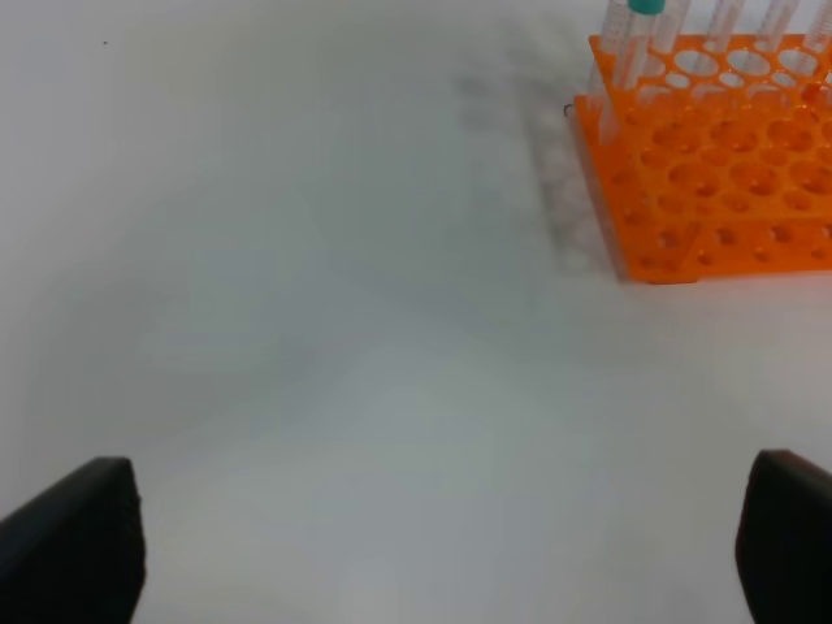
How far is the orange test tube rack @ (707, 163) laterally from where the fingertips are?
[A] left 7 inches
[B] right 7 inches
-> B
Would moving the gripper 6 inches in its pointing direction leave it still before the orange test tube rack @ (707, 163)?
[A] No
[B] Yes
-> B
